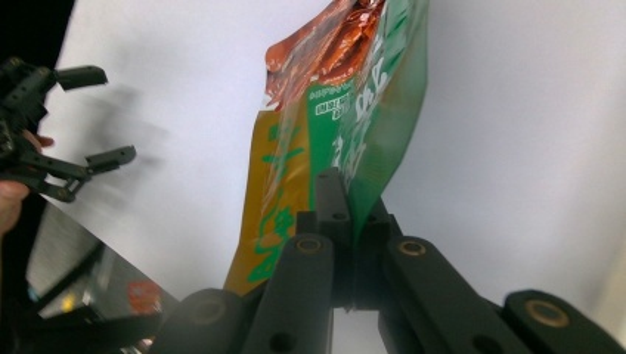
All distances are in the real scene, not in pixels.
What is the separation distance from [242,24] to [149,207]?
0.205 metres

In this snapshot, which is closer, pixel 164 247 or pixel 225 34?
pixel 225 34

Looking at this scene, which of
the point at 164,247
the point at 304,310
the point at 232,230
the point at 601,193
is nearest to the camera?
the point at 304,310

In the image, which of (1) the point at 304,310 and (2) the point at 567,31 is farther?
(2) the point at 567,31

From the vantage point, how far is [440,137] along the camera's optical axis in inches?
8.66

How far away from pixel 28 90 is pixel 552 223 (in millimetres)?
418

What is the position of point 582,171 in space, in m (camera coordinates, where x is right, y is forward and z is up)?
(0.160, 0.188, 0.003)

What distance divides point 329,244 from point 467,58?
19.7cm

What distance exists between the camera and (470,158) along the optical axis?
8.37 inches

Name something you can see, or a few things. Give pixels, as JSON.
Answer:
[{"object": "bag", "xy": [346, 96]}]

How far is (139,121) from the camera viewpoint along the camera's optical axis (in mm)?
341

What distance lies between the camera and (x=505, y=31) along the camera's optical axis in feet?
0.672

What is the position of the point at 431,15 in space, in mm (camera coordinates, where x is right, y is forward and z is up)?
(83, 223, 113)

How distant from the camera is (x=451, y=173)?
0.712 feet

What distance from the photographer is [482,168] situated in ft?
0.688

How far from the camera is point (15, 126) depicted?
0.276m

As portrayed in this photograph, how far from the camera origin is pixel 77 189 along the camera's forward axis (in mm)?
280

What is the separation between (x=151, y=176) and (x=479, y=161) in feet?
0.995
